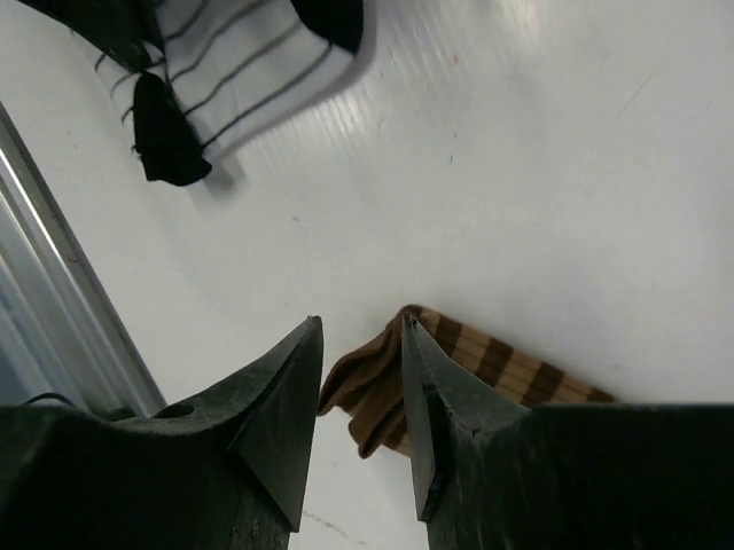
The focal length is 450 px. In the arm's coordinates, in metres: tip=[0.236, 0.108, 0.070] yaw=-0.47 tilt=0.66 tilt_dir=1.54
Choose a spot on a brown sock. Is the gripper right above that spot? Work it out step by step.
Brown sock: at (362, 384)
Spot straight below the gripper: (412, 273)
Gap right in the image ≈ -0.019 m
Gap up in the image ≈ -0.052 m
Image right, in the arm's axes = (cos(yaw), sin(yaw)) = (cos(-0.47), sin(-0.47)) = (0.892, -0.453)
Image up, in the arm's axes = (-sin(yaw), cos(yaw)) = (0.453, 0.892)
Move = gap right × image right + gap up × image up = -0.019 × (0.892, -0.453) + (-0.052) × (0.453, 0.892) = (-0.041, -0.038) m
Target = tip + move = (0.236, 0.108) + (-0.041, -0.038) = (0.195, 0.070) m
Distance to move = √((-0.041)² + (-0.038)²) = 0.056 m
Lined up (within 0.02 m)? 0.056 ≥ 0.02, so no
